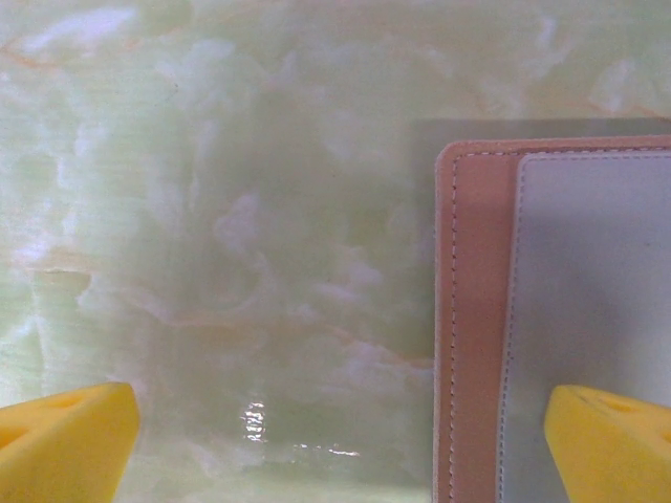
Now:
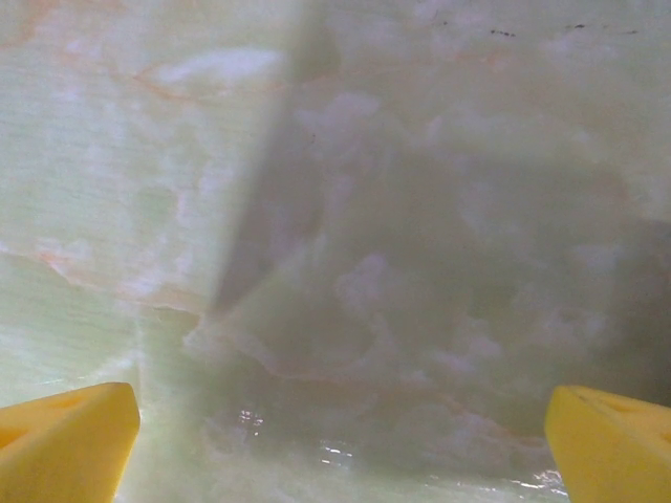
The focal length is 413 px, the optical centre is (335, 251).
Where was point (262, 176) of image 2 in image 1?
[133, 131]
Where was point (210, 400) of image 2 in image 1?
[109, 357]
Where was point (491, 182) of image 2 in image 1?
[350, 109]
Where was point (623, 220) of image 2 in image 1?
[484, 131]
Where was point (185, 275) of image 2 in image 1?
[71, 236]
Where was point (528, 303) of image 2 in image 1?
[403, 224]
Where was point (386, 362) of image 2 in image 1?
[271, 299]
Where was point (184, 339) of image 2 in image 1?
[78, 299]
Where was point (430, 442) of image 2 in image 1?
[325, 375]
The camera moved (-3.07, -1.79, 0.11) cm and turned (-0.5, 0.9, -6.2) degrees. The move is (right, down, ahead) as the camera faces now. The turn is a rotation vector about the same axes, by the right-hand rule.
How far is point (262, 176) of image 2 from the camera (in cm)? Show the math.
In image 1: (133, 131)
Lens distortion: small
Without the rotation = (133, 131) rotated by (0.5, -0.9, 6.2) degrees = (139, 104)
Parallax in x = 139 - 262 = -123 px
Pixels from centre = 139 - 335 = -196 px
Depth = (focal length * move right - pixels from centre * move ahead) / parallax = (413 * (-3.07) - (-196) * 0.11) / (-123) = (-1267.91 - (-21.56)) / (-123) = -1246.35 / (-123) = 10.1 cm
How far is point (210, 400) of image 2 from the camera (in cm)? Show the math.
In image 1: (109, 357)
Lens distortion: small
Without the rotation = (109, 357) rotated by (0.5, -0.9, 6.2) degrees = (91, 329)
Parallax in x = 91 - 210 = -119 px
Pixels from centre = 91 - 335 = -244 px
Depth = (focal length * move right - pixels from centre * move ahead) / parallax = (413 * (-3.07) - (-244) * 0.11) / (-119) = (-1267.91 - (-26.84)) / (-119) = -1241.07 / (-119) = 10.4 cm
